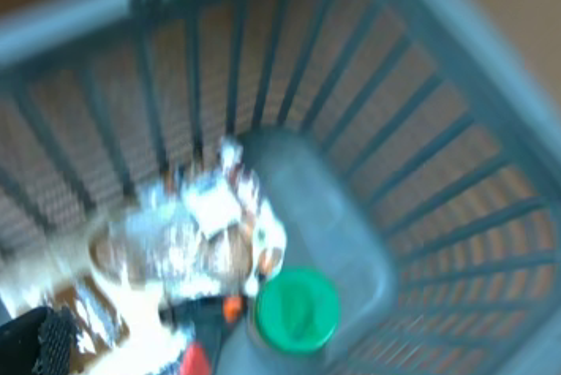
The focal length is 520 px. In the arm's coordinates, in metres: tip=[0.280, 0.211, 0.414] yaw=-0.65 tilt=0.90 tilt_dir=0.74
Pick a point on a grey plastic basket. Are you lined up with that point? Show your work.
Grey plastic basket: pixel (288, 34)
Spot straight below the gripper: (218, 371)
Offset right in the image: about 0.027 m
Offset up in the image: about 0.253 m
Image right, in the arm's axes = (cos(yaw), sin(yaw)) = (cos(-0.65), sin(-0.65)) = (0.796, -0.605)
Image up, in the arm's axes = (-sin(yaw), cos(yaw)) = (0.605, 0.796)
Move = offset right * image right + offset up * image up = 0.027 * (0.796, -0.605) + 0.253 * (0.605, 0.796) = (0.175, 0.185) m
New position = tip + move = (0.280, 0.211) + (0.175, 0.185) = (0.455, 0.396) m
Distance to move = sqrt(0.175^2 + 0.185^2) = 0.255 m
Lined up (within 0.02 m)? 0.255 >= 0.02, so no
